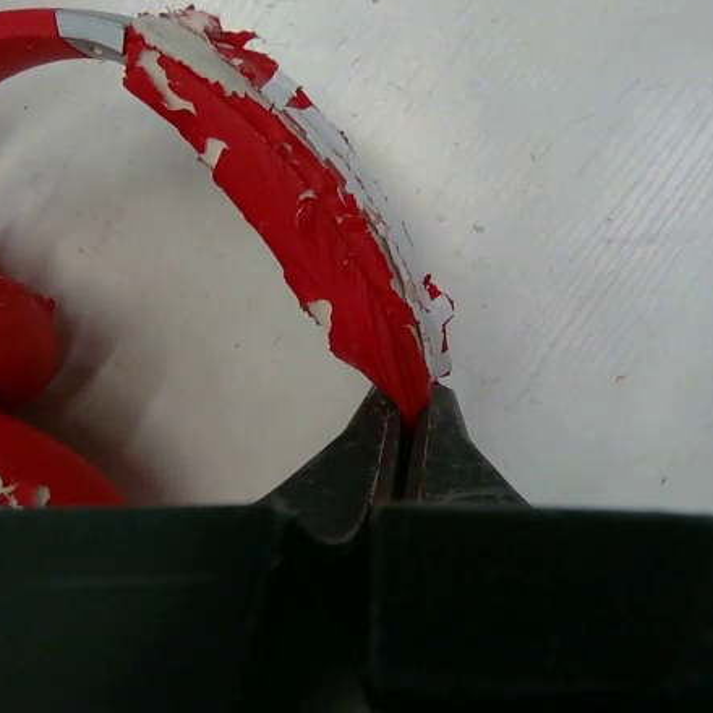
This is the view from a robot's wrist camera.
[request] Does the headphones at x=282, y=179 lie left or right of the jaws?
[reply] left
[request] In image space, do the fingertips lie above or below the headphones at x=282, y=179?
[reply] below
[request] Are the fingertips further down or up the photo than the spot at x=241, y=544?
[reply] up
